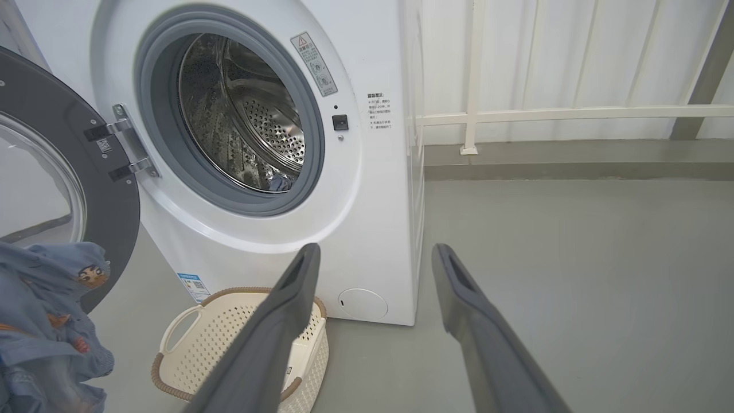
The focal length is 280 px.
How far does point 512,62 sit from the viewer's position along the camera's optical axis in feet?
3.231

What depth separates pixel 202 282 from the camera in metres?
0.648

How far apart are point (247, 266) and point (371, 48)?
0.469m

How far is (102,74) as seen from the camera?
0.419 meters

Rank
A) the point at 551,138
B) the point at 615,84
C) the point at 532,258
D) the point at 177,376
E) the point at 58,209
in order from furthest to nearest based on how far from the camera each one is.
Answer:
the point at 551,138 → the point at 615,84 → the point at 532,258 → the point at 177,376 → the point at 58,209

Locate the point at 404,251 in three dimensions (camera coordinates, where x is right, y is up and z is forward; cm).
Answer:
(6.5, -7.7, 46.2)

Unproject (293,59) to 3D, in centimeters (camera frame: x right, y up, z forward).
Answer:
(-9.1, 18.5, 35.8)

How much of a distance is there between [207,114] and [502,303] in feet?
2.542

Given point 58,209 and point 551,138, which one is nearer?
point 58,209

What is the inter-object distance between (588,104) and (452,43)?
0.552m

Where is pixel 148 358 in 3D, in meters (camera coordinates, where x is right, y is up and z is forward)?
(-0.480, -0.343, 0.608)

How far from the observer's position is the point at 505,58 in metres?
0.982

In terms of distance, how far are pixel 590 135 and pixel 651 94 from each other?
22.4cm

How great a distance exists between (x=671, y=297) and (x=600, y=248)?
17.6 cm

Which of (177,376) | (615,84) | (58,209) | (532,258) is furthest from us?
(615,84)

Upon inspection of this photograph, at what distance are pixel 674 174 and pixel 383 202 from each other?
119.4 cm

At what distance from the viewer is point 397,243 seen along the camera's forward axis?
456 mm

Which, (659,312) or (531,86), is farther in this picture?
(531,86)

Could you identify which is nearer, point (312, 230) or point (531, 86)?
point (312, 230)

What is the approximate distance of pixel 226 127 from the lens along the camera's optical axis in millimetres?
699

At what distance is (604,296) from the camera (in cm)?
58.7

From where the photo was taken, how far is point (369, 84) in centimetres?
33.7

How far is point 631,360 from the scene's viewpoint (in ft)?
1.537
